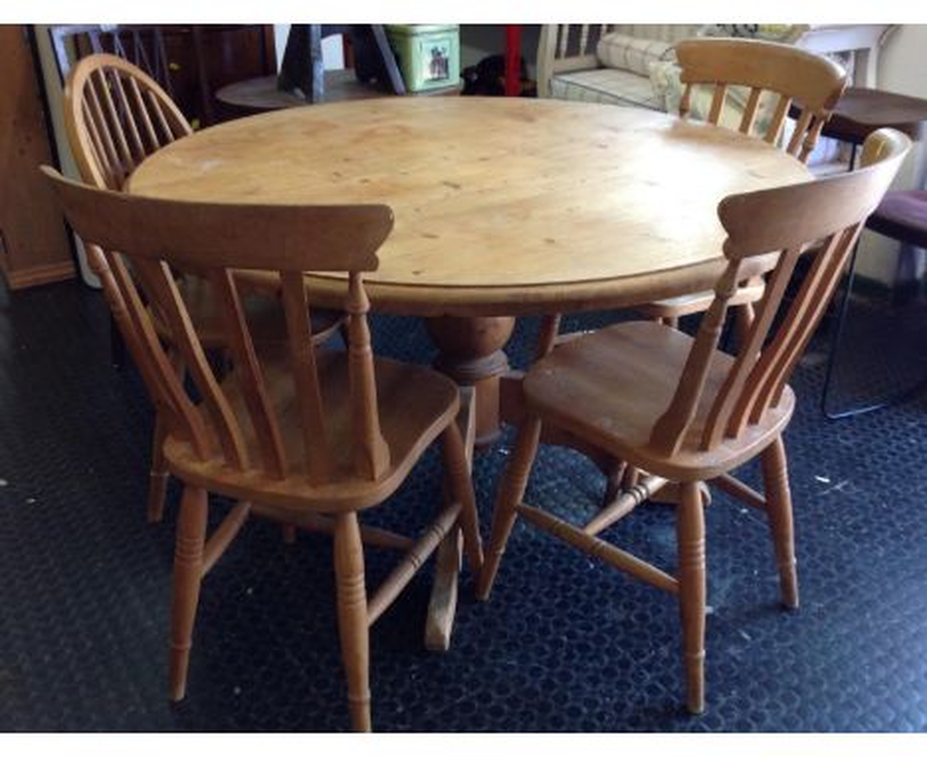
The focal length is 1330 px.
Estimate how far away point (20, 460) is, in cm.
291.5
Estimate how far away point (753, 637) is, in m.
2.421
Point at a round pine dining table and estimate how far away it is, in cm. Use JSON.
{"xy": [490, 216], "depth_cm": 215.2}
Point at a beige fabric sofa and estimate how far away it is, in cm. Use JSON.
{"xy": [632, 80], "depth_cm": 399.1}
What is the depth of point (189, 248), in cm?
180.3
